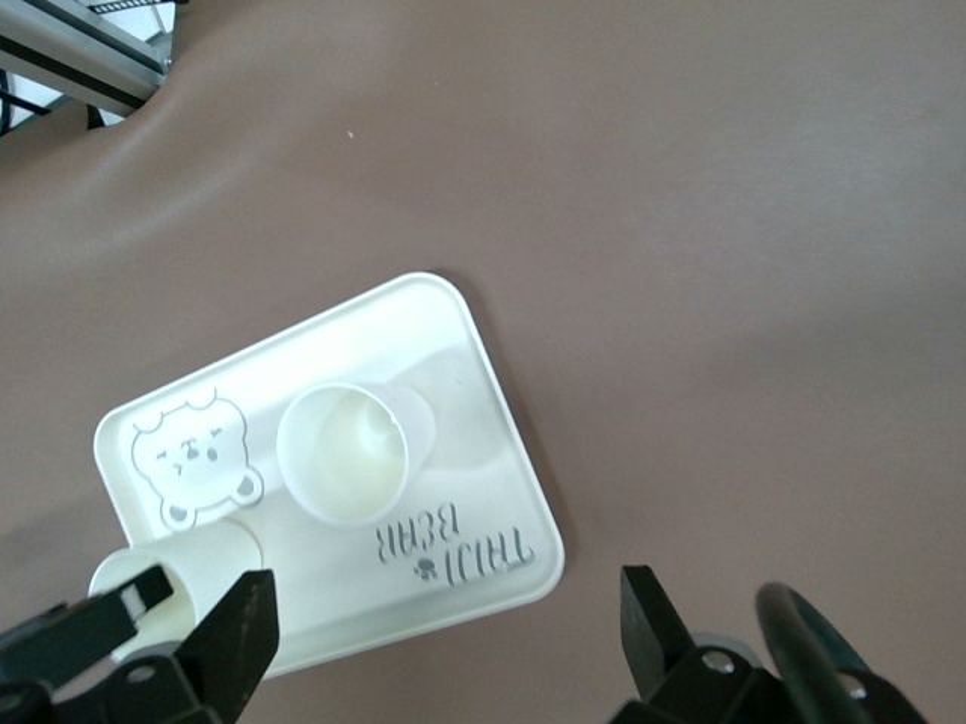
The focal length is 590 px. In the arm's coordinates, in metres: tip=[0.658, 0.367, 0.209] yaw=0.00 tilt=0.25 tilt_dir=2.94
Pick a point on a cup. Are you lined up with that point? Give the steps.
Cup: at (353, 444)
Going straight down, the gripper lands at: (548, 435)
Error right in the image ~ -0.122 m
Error up in the image ~ -0.005 m
Image right, in the arm's axes = (cos(yaw), sin(yaw)) = (cos(0.00), sin(0.00)) = (1.000, 0.000)
Image up, in the arm's axes = (-sin(yaw), cos(yaw)) = (0.000, 1.000)
Move = error right * image right + error up * image up = -0.122 * (1.000, 0.000) + (-0.005) * (0.000, 1.000) = (-0.122, -0.005) m
Target = tip + move = (0.658, 0.367) + (-0.122, -0.005) = (0.536, 0.362) m
Length of the move = sqrt((-0.122)**2 + (-0.005)**2) = 0.122 m
Lined up (within 0.02 m)? 0.122 >= 0.02, so no
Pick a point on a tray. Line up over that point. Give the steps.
Tray: at (468, 549)
Going straight down, the gripper lands at: (548, 435)
Error right in the image ~ -0.053 m
Error up in the image ~ -0.077 m
Image right, in the arm's axes = (cos(yaw), sin(yaw)) = (cos(0.00), sin(0.00)) = (1.000, 0.000)
Image up, in the arm's axes = (-sin(yaw), cos(yaw)) = (0.000, 1.000)
Move = error right * image right + error up * image up = -0.053 * (1.000, 0.000) + (-0.077) * (0.000, 1.000) = (-0.053, -0.077) m
Target = tip + move = (0.658, 0.367) + (-0.053, -0.077) = (0.605, 0.290) m
Length of the move = sqrt((-0.053)**2 + (-0.077)**2) = 0.093 m
Already lined up (within 0.02 m)? 0.093 >= 0.02, so no
